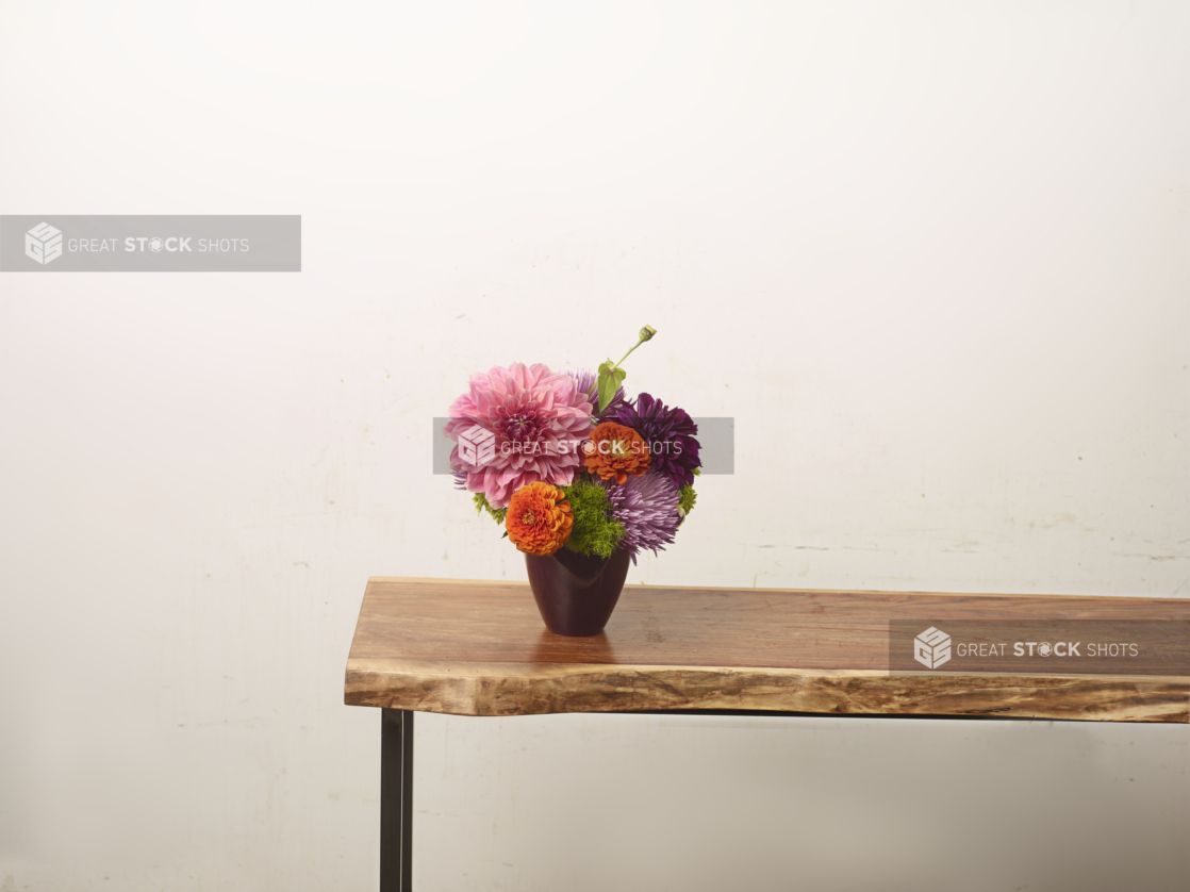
- physical length of the dark purple chrysanthemum at (664, 436): 0.11 m
- grip width for the dark purple vase at (576, 589): 0.09 m
- the dark purple vase at (576, 589) camera distance: 1.33 m
- distance between the dark purple chrysanthemum at (664, 436) and the flower arrangement at (575, 459): 0.10 m
- the flower arrangement at (575, 459) physical width: 0.25 m
- Distance (the dark purple vase at (576, 589), the pink dahlia at (517, 431)): 0.18 m
- object width the pink dahlia at (517, 431): 0.15 m
